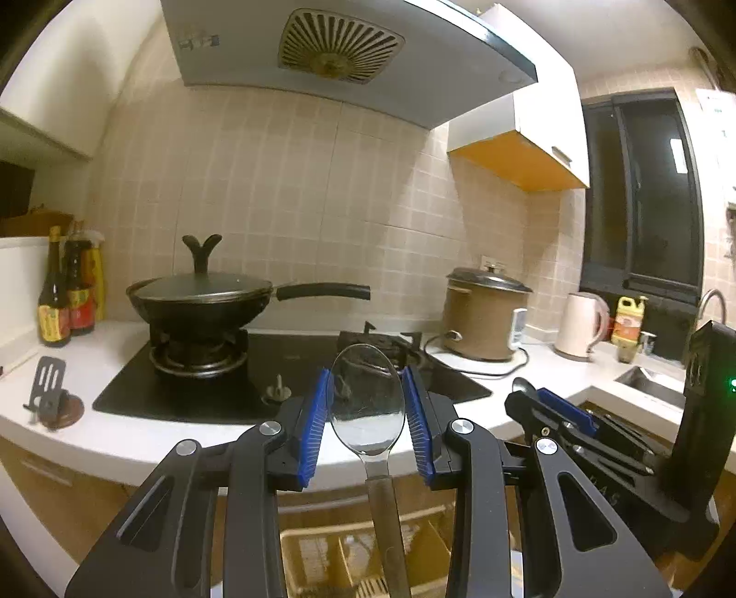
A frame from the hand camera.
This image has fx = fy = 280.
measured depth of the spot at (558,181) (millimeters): 902
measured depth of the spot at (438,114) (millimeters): 776
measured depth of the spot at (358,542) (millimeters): 178
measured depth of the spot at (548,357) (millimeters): 834
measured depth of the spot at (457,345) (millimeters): 777
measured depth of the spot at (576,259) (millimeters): 1090
